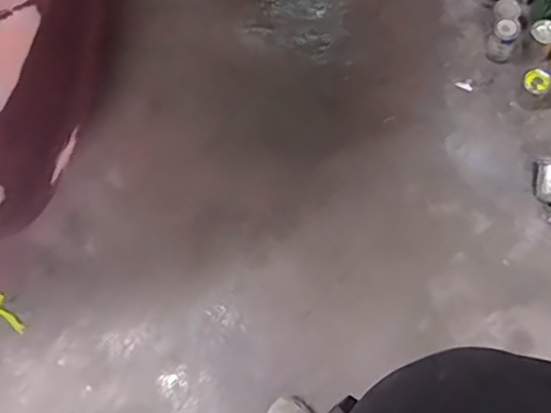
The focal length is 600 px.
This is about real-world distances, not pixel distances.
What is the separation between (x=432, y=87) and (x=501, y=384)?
49.66 inches

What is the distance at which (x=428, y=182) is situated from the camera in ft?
4.980

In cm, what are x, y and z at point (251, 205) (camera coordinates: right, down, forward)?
(-6.1, -0.3, 161.4)

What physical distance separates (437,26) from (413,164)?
0.388 metres

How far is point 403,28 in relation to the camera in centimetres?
157.5

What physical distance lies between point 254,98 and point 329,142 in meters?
0.239

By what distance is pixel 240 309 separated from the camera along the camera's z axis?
146.1cm

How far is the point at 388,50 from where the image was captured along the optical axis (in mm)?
1565

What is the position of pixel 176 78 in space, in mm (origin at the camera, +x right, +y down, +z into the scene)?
(-259, -342, 1616)

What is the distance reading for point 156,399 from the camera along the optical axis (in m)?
1.404

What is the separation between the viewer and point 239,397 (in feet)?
4.587

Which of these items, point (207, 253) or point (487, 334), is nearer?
point (487, 334)

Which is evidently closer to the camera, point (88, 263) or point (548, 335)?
point (548, 335)

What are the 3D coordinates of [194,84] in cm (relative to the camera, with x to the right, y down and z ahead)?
(-21.2, -32.9, 162.6)

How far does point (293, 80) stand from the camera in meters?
1.615

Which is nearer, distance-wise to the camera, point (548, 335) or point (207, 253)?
point (548, 335)

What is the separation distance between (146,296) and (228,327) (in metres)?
0.231

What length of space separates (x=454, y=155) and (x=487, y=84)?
0.219m

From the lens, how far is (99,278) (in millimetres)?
1508

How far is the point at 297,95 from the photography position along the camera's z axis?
1617 mm

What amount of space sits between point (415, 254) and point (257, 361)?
48.8 cm
